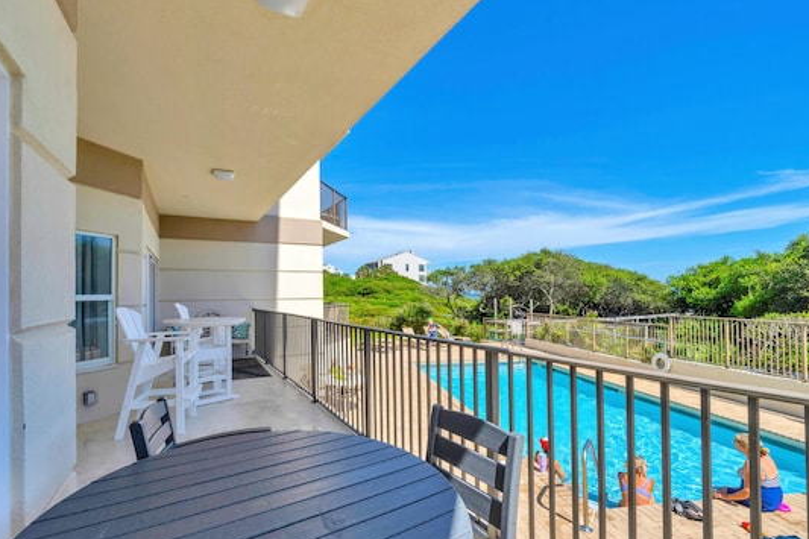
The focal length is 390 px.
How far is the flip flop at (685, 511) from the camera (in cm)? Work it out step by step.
Endpoints: (671, 506), (703, 513)
True size ≈ 31.2 cm
Apparent size = √((703 - 671)² + (513 - 506)²) = 33 px
Distance = focal length · true size / apparent size = 390 · 31.2 / 33 = 368.7 cm
